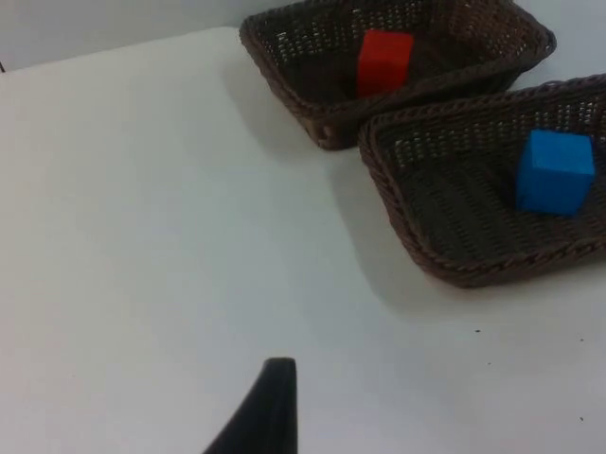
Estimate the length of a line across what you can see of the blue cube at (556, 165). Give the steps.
Real span: about 6.8 cm
Edges: (550, 213), (561, 133)
Span in the image = sqrt((561 - 550)^2 + (213 - 133)^2) = 81 px
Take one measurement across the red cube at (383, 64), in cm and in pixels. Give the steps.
Real span: about 4.8 cm
Edges: (358, 62), (407, 66)
Span in the image = sqrt((407 - 358)^2 + (66 - 62)^2) = 49 px
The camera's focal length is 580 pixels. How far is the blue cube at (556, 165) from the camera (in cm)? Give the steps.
Depth = focal length * real span / span in the image = 580 * 6.8 / 81 = 48.7 cm
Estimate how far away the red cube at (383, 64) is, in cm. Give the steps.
Depth = focal length * real span / span in the image = 580 * 4.8 / 49 = 56.8 cm
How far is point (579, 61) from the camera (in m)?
0.68
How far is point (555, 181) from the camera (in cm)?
47.8
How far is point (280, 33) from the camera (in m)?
0.63
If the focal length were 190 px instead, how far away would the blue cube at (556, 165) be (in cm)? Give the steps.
Depth = focal length * real span / span in the image = 190 * 6.8 / 81 = 16.0 cm
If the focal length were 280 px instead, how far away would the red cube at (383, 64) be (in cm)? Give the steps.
Depth = focal length * real span / span in the image = 280 * 4.8 / 49 = 27.4 cm
